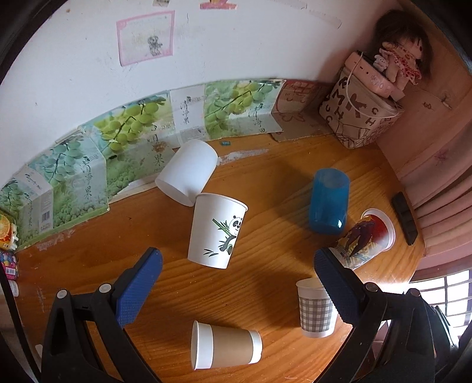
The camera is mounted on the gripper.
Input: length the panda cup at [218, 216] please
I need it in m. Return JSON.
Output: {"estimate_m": 0.084}
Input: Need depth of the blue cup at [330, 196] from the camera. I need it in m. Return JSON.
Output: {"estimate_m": 0.258}
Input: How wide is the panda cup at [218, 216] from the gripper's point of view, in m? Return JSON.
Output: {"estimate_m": 0.056}
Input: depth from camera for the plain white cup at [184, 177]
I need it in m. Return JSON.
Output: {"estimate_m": 0.232}
